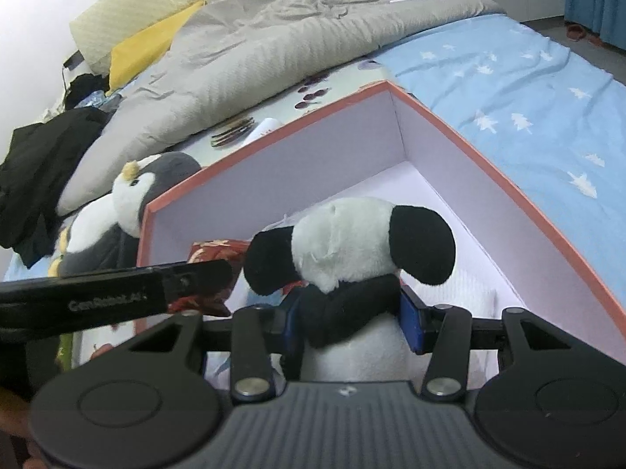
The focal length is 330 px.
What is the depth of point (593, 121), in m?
0.364
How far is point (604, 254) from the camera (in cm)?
25.3
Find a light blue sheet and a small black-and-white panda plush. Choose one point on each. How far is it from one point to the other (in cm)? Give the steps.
Light blue sheet: pixel (589, 152), depth ≈ 33.4 cm
Small black-and-white panda plush: pixel (352, 247), depth ≈ 12.5 cm
Difference in the image plane ≈ 32.4 cm
Depth difference = 33.4 - 12.5 = 20.9 cm
Straight-line distance = √(difference in the image plane² + depth difference²) = √(32.4² + 20.9²) = 38.6 cm
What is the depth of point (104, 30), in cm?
126.7
